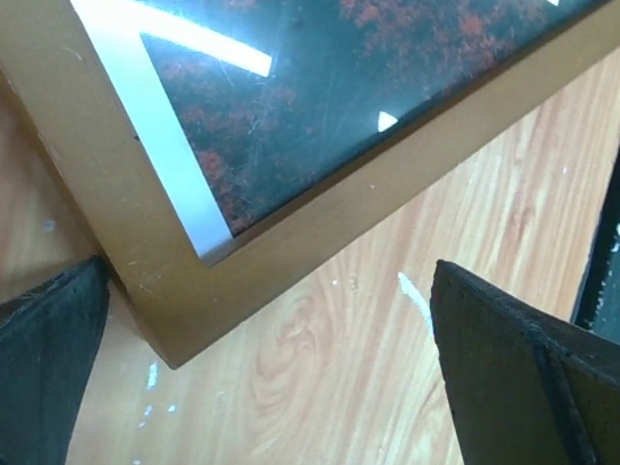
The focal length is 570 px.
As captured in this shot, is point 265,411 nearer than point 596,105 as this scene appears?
Yes

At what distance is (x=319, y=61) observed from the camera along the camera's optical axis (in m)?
0.17

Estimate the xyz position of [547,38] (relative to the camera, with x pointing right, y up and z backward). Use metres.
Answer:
(0.092, 0.075, -0.223)

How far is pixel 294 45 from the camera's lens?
0.530 feet

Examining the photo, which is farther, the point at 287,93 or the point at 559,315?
the point at 559,315

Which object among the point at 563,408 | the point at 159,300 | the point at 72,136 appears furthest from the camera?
the point at 159,300

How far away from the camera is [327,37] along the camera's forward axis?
0.17m

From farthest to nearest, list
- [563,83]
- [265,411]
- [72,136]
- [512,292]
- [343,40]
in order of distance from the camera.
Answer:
[512,292]
[563,83]
[265,411]
[343,40]
[72,136]

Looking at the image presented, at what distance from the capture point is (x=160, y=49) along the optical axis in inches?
5.45

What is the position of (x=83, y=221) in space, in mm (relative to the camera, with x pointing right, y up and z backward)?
(-55, 3, -135)

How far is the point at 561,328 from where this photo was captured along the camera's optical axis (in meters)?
0.10

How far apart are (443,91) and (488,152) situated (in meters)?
0.05

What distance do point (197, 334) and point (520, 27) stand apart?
0.16 metres

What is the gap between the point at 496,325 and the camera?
110 millimetres

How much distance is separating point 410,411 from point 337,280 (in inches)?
2.85

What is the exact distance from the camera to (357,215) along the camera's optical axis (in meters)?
0.18

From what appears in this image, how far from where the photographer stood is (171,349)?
15.3 cm

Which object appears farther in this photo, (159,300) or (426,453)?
(426,453)

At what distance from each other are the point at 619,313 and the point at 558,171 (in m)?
0.11

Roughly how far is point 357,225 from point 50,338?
0.328ft

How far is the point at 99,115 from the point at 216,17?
0.135 feet

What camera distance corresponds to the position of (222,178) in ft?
0.51

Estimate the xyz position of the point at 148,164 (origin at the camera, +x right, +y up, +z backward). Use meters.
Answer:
(-0.040, 0.017, -0.140)
